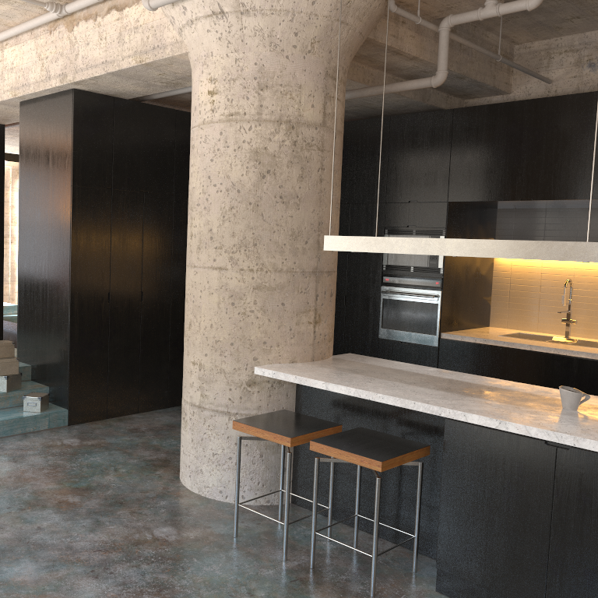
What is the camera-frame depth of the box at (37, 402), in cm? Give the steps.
Opposite edges: (23, 402), (48, 402)
True size across the view ≈ 23.3 cm
Size in the image = 48 - 23 = 25 px
Focal length ≈ 690 px
Distance from the camera = focal length · true size / size in the image = 690 · 23.3 / 25 = 643.1 cm
